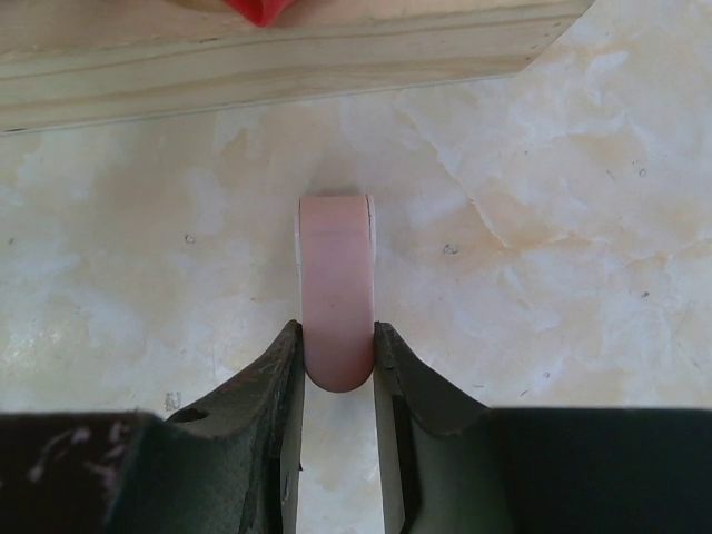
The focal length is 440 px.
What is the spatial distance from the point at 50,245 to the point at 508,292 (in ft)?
0.578

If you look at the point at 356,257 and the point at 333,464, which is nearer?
the point at 356,257

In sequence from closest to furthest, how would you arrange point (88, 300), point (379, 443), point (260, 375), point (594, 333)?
point (260, 375) < point (379, 443) < point (88, 300) < point (594, 333)

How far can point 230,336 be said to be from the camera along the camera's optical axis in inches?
6.52

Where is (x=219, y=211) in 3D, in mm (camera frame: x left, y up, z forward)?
(51, 22, 164)

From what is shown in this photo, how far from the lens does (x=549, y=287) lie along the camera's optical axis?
178 mm

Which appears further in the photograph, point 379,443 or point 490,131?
point 490,131

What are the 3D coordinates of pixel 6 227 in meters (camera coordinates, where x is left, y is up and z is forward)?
(0.127, 0.016, 0.157)

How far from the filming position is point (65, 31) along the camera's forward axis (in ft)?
0.360

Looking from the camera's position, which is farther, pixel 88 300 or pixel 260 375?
pixel 88 300

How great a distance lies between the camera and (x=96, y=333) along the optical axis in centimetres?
16.1

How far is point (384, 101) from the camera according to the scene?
17.0 centimetres

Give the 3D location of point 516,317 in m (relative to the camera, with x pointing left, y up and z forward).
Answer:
(-0.065, -0.019, 0.177)

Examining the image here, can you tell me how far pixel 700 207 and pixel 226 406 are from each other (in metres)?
0.208

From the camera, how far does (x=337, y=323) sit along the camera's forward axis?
13.1 cm

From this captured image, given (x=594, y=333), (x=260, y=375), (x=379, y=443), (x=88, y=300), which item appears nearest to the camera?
(x=260, y=375)

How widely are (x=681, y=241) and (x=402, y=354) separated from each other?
0.151 m

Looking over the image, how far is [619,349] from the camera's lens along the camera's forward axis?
0.597ft

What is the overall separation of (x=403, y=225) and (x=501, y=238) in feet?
0.133

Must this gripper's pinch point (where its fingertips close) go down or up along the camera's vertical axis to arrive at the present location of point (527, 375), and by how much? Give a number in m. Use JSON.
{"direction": "down", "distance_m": 0.023}

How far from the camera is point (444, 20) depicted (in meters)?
0.123

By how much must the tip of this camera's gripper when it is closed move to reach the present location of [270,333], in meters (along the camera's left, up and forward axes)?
(0.029, -0.004, 0.018)

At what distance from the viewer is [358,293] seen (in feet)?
0.438

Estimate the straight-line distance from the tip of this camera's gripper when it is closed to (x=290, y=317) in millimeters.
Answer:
28

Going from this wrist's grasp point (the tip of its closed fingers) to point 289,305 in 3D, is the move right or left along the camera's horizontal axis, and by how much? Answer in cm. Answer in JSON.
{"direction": "left", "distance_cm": 2.2}

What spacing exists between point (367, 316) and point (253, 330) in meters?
0.056

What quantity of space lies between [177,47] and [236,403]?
0.095 m
